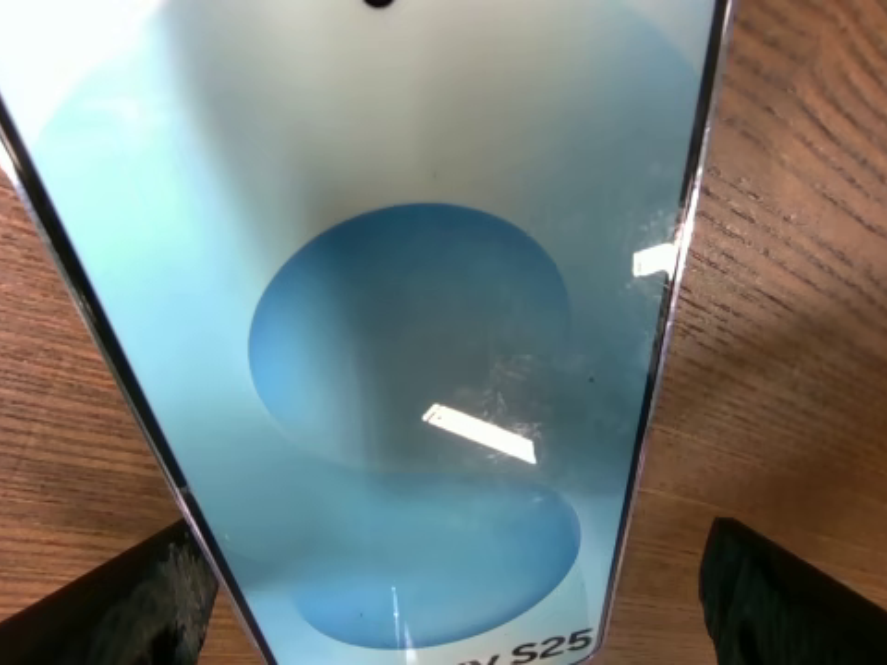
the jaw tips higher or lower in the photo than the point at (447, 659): Higher.
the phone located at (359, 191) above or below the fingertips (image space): Above.
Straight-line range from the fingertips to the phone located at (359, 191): 5.8 centimeters.
